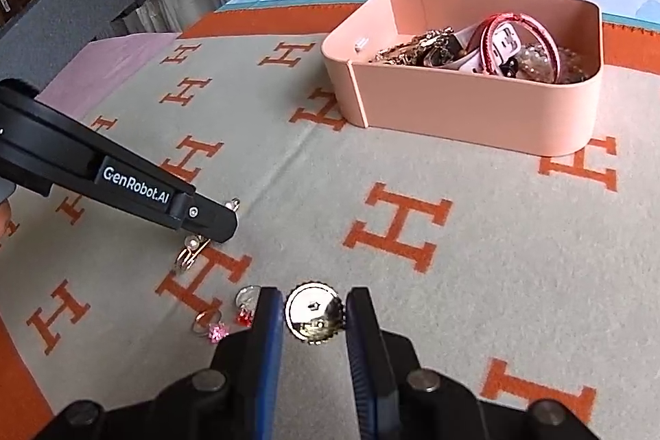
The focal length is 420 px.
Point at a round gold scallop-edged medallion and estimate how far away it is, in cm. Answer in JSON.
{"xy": [313, 313], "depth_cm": 11.8}
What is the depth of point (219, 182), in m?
0.27
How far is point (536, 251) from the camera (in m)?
0.17
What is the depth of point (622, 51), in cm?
24.8
